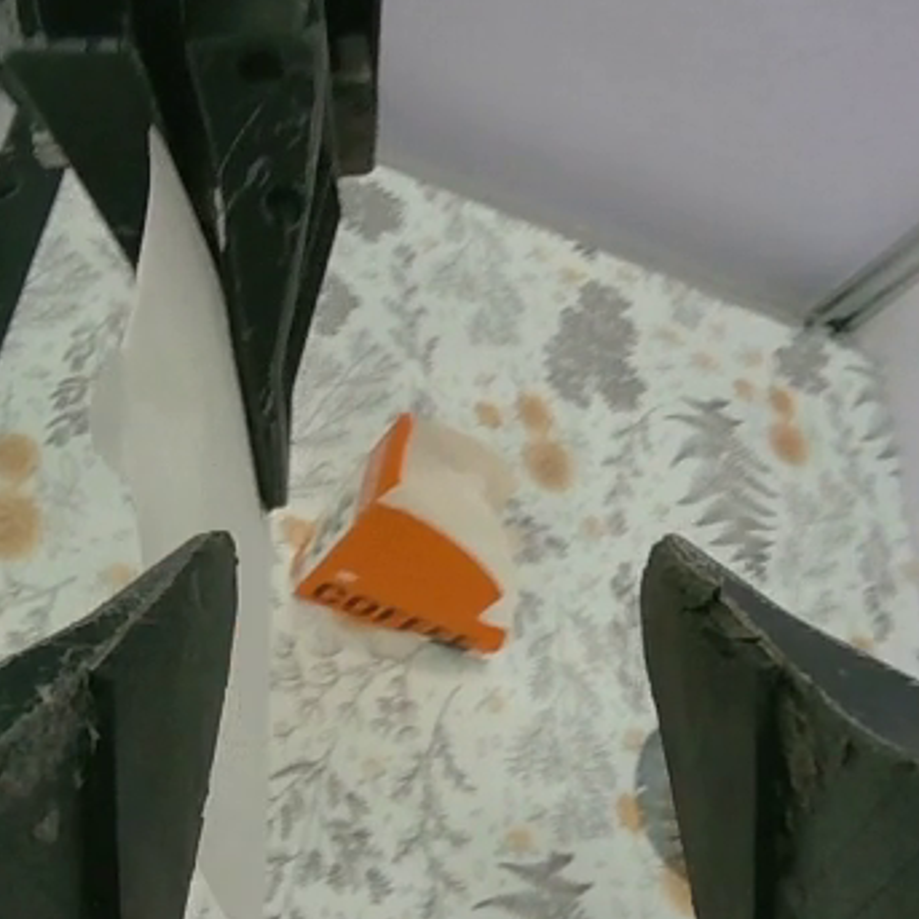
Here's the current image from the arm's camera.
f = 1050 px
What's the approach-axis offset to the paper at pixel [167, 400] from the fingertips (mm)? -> Approximately 46 mm.
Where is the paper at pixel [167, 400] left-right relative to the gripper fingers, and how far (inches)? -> Left: 1.9 in.
